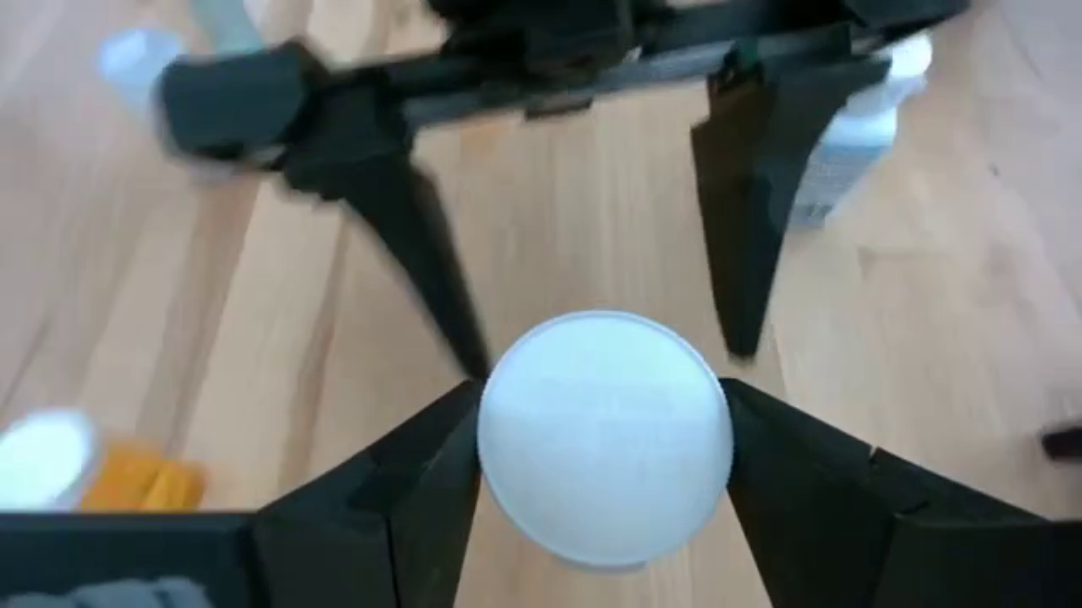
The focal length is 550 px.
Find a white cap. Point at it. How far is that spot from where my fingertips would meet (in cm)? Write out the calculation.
Where the fingertips would meet: pixel (596, 399), depth ≈ 10.9 cm
White cap: pixel (602, 424), depth ≈ 9.7 cm
Forward = object depth − fingertip depth = 9.7 − 10.9 = -1.2 cm
Right of the fingertips ≈ 0.0 cm
Down from the fingertips ≈ 0.2 cm
Distance = √(forward² + right² + down²) = √((-1.2)² + 0.0² + 0.2²) = 1.2 cm
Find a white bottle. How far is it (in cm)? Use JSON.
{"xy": [854, 144], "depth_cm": 20.8}
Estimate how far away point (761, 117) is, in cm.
12.9
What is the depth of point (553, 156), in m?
0.27
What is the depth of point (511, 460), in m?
0.09
